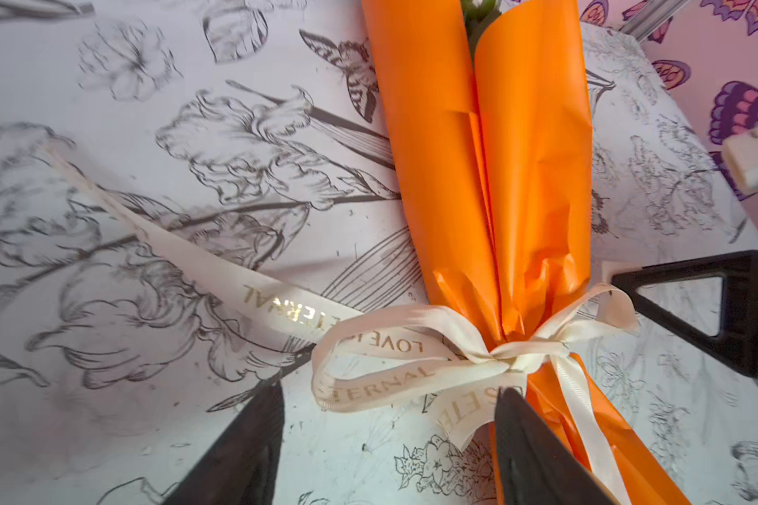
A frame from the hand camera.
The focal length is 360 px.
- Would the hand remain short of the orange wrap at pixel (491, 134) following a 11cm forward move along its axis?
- Yes
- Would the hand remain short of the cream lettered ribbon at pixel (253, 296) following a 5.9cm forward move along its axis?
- Yes
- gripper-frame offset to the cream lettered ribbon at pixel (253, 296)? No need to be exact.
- It's 7cm left, 4cm down and 9cm forward.
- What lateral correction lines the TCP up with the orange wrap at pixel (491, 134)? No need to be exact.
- From here, 7cm right.
